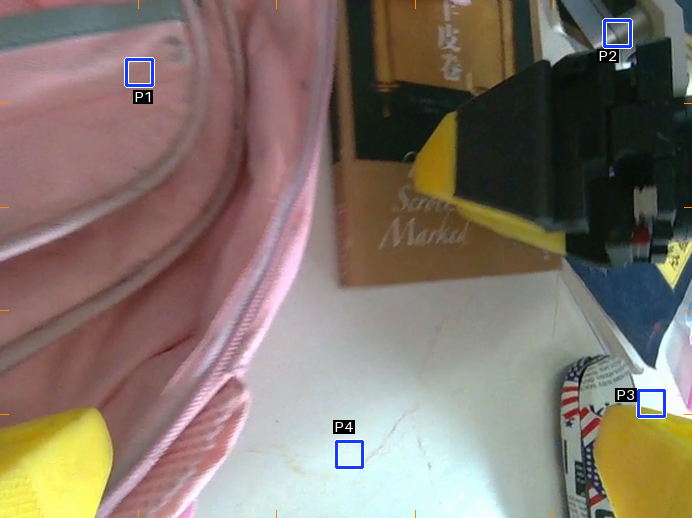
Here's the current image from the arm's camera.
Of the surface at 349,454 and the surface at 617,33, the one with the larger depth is the surface at 349,454.
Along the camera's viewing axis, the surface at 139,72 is 146mm out.
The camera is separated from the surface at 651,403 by 386mm.
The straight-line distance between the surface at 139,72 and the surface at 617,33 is 184mm.
